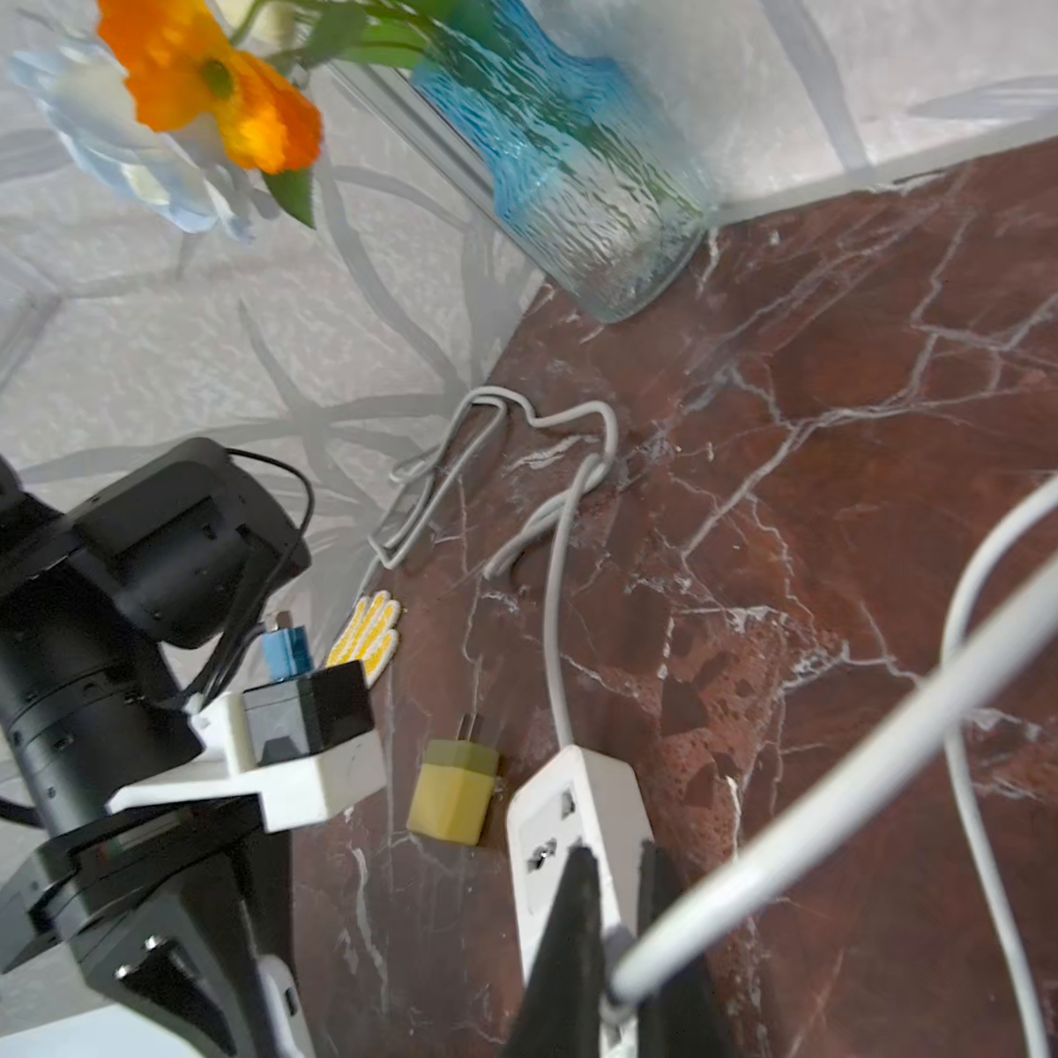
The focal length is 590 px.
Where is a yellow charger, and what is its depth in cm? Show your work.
Position in the image: (460, 765)
Opposite edges: (421, 769), (494, 788)
Apparent size = √((494 - 421)² + (788 - 769)²) = 75 px
Physical size ≈ 4.2 cm
Depth = focal length · physical size / apparent size = 590 · 4.2 / 75 = 33.0 cm
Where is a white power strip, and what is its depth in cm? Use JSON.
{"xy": [577, 802], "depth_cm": 22.8}
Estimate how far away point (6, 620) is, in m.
0.234
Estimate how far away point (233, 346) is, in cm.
56.4
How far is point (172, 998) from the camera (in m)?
0.224
